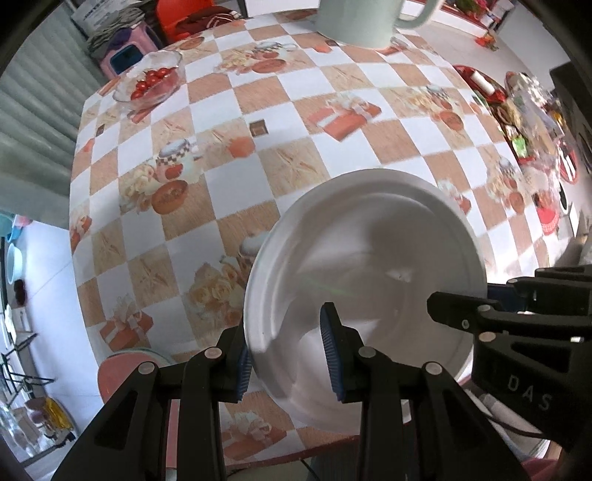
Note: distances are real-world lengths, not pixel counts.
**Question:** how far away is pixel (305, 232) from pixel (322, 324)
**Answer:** 4.8 centimetres

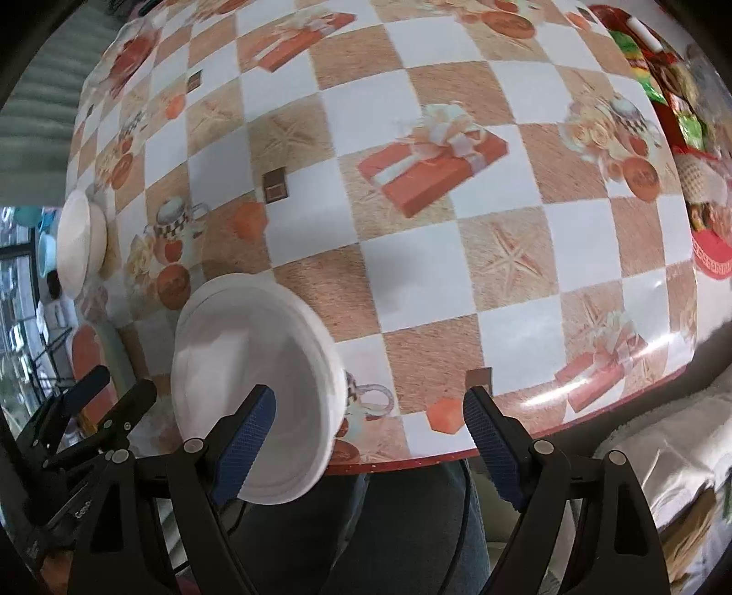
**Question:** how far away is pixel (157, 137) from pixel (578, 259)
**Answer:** 39.7 centimetres

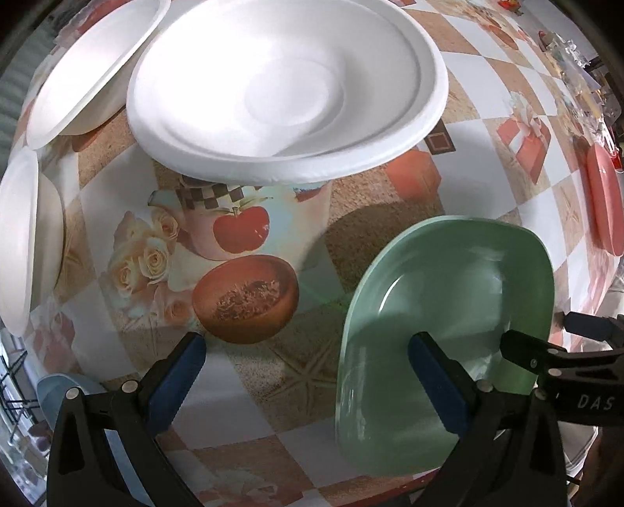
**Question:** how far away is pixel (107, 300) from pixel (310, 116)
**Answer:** 14.9 centimetres

